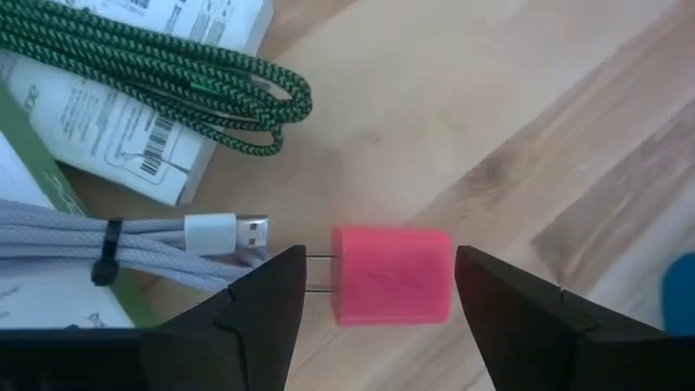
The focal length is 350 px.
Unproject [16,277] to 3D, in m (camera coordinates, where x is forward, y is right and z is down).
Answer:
(0.105, -0.100, 0.024)

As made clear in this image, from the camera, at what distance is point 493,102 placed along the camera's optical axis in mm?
157

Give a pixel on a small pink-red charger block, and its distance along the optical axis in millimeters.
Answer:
(391, 275), 115 millimeters

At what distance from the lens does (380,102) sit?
0.490 ft

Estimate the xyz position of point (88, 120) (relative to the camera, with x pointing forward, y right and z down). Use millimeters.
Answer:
(116, -87, -26)

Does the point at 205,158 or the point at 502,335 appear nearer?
the point at 502,335

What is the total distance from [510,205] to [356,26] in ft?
0.340

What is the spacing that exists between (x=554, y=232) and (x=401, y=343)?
0.087 metres

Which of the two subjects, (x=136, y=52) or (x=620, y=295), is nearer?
(x=136, y=52)

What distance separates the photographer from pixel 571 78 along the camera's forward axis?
0.164 meters

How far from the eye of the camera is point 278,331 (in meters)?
0.078

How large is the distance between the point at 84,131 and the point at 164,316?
7.2 centimetres

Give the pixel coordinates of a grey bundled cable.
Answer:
(131,244)

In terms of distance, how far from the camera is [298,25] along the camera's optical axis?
5.67 inches

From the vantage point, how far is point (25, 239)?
9.7 centimetres

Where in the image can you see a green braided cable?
(164,65)

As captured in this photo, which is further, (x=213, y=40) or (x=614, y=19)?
(x=614, y=19)

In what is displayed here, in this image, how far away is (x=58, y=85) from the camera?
114mm

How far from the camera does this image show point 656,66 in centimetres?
17.1

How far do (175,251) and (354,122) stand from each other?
0.274 ft
